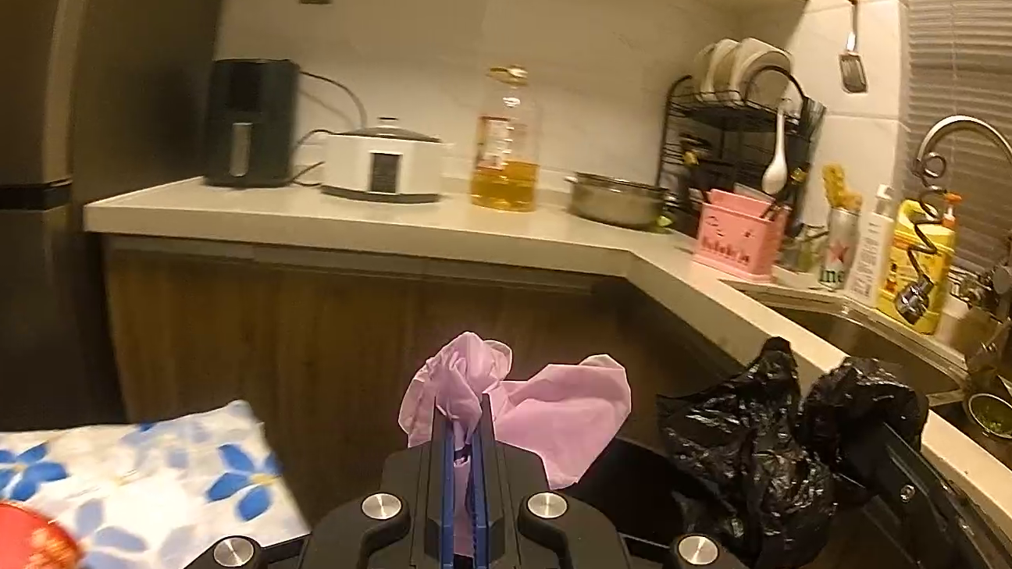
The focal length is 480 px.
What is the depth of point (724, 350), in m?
0.497
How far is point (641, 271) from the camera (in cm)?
72.7
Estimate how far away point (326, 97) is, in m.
1.165
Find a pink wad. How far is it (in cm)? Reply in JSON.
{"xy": [563, 413], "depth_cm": 13.4}
